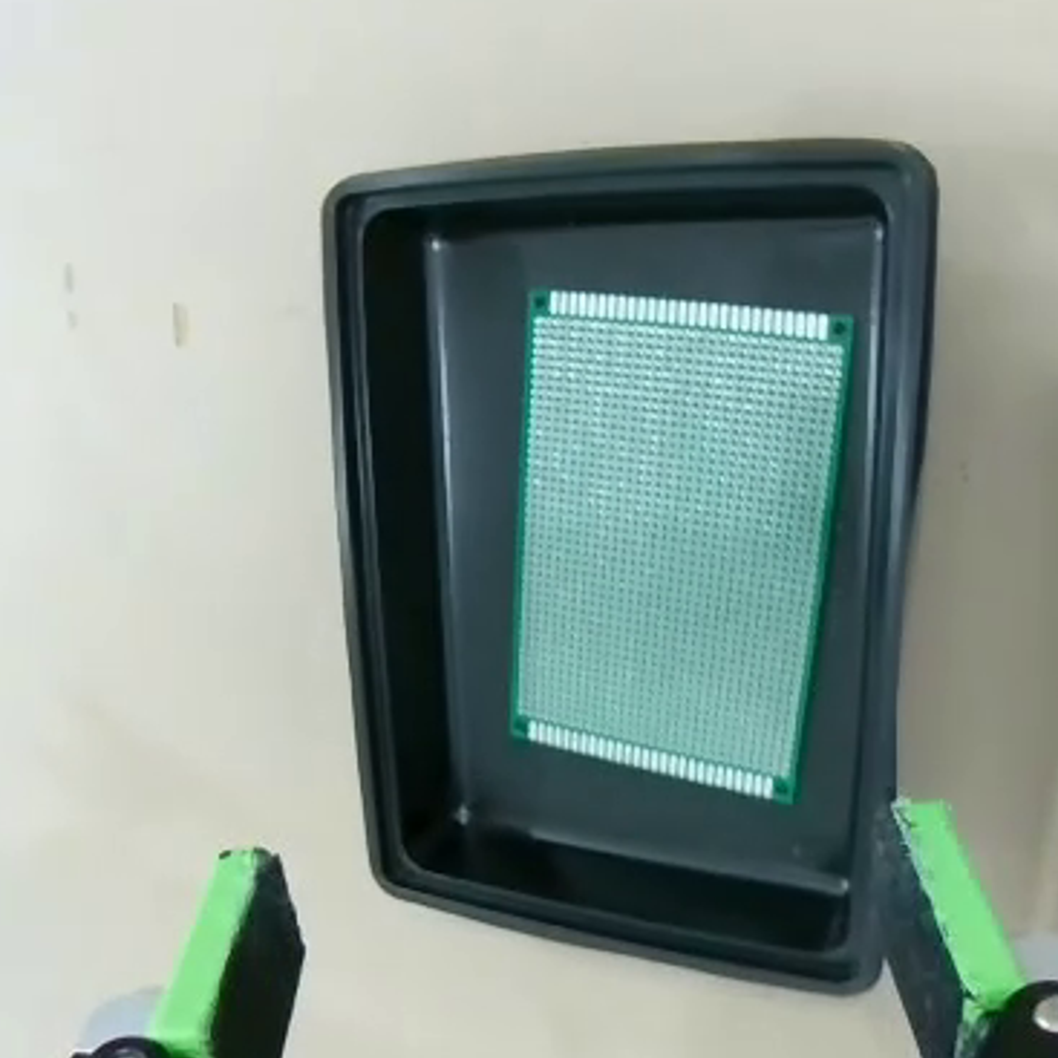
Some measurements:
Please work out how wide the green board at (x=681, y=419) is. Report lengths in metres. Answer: 0.077 metres.
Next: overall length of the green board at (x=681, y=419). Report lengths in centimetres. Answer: 11.7 centimetres.
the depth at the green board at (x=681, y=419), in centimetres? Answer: 24.0 centimetres.
